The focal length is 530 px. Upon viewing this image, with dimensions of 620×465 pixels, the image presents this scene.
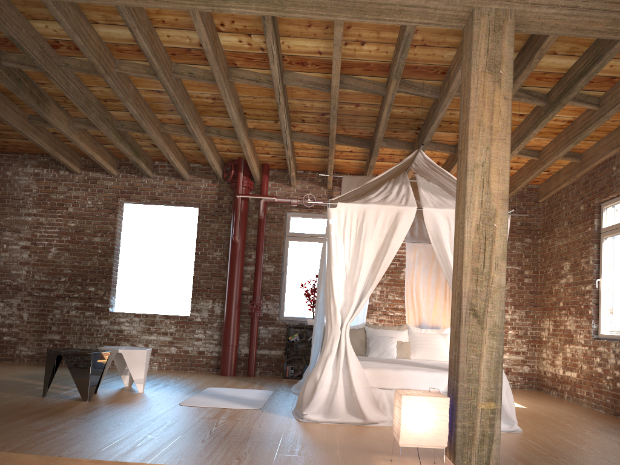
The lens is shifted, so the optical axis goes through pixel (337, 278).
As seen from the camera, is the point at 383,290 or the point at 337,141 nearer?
the point at 337,141

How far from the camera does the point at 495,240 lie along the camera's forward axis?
11.5 feet

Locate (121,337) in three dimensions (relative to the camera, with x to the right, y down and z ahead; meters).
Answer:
(-3.43, 0.94, 8.52)

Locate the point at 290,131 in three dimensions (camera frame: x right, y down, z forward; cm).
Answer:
(-61, -193, 703)

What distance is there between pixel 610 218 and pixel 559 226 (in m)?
1.30

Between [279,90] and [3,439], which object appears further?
[279,90]

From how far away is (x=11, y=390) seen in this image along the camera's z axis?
19.0 feet

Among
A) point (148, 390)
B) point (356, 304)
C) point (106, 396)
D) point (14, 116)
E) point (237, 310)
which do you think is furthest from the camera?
point (237, 310)

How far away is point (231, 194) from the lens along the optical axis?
28.7 feet

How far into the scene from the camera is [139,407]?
517cm

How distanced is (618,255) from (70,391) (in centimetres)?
666

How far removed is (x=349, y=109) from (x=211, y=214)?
328 cm

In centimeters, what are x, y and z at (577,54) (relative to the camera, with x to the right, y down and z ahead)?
(226, -212, 503)

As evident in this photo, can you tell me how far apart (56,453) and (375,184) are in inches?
147

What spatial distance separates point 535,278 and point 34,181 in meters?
8.33

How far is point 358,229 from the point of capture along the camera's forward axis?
5.22 metres

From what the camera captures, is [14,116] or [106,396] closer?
[106,396]

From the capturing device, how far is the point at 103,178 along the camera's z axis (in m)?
8.70

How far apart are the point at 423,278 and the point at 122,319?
189 inches

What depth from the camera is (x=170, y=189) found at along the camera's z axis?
8727 mm

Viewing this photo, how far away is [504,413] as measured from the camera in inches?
198

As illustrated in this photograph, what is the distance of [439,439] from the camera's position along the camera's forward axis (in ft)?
11.2

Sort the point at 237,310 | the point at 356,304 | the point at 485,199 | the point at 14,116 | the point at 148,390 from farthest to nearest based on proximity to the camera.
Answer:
the point at 237,310 → the point at 14,116 → the point at 148,390 → the point at 356,304 → the point at 485,199
